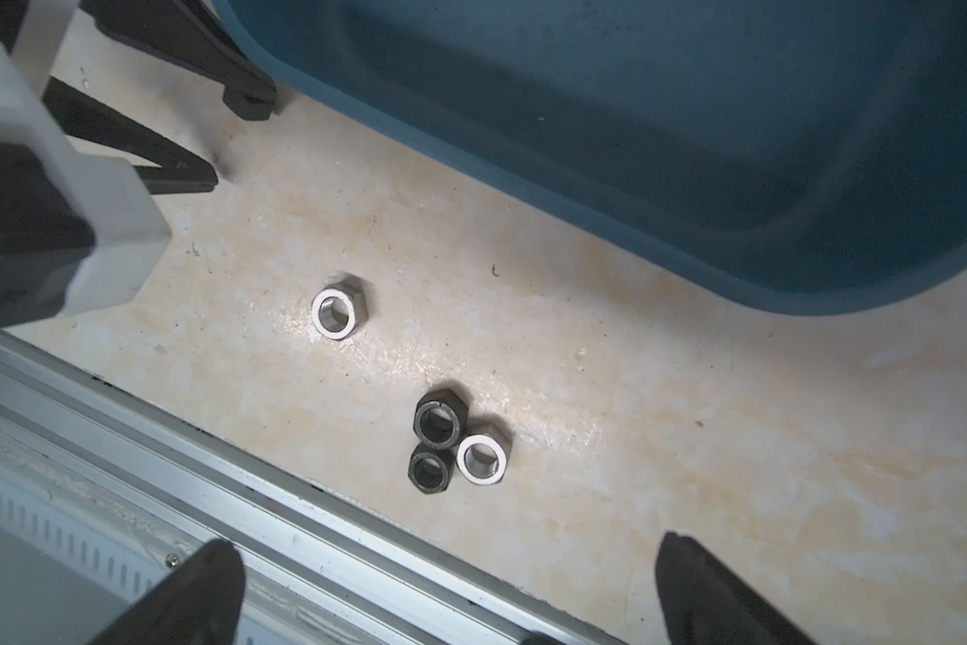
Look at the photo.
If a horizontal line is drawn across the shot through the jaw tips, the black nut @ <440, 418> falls above it.
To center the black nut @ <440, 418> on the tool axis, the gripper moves 0.7 cm left and 6.1 cm down.
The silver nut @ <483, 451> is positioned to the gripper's right.
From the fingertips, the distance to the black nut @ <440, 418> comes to 12.2 cm.
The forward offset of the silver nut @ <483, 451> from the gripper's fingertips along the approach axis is 9.8 cm.
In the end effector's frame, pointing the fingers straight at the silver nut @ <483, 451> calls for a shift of 1.4 cm right and 7.3 cm down.
